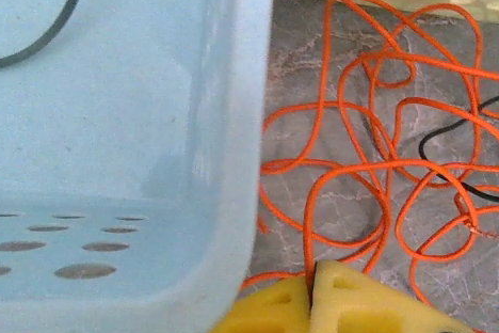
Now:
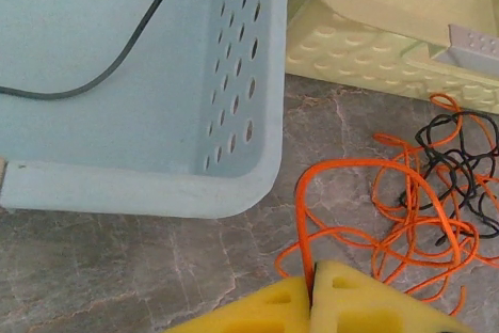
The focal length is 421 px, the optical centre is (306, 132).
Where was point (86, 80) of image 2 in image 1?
[31, 38]
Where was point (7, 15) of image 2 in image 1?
out of view
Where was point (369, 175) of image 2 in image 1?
[454, 146]
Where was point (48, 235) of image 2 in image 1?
hidden
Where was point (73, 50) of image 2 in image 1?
out of view
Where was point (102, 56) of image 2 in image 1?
out of view
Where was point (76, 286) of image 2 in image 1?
hidden
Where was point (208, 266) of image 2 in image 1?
hidden
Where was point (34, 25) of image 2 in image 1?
out of view
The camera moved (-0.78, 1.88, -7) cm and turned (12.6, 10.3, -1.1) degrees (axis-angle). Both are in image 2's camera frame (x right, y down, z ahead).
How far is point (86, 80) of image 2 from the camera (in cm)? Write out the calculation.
In image 1: (31, 38)
Lens distortion: small
Corrected for the turn = (31, 38) rotated by (-12.6, -10.3, 1.1) degrees = (-81, 119)
Shift in x = -81 - 86 = -167 px
Pixels from centre = -81 - 306 = -387 px
Depth = (focal length · move right - pixels from centre · move ahead) / shift = (421 · (-0.78) - (-387) · (-7)) / (-167) = (-328.38 - 2709) / (-167) = -3037.38 / (-167) = 18.2 cm
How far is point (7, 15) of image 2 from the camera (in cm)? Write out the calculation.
In image 1: out of view, so can't triangulate
Depth ≈ 17.4 cm
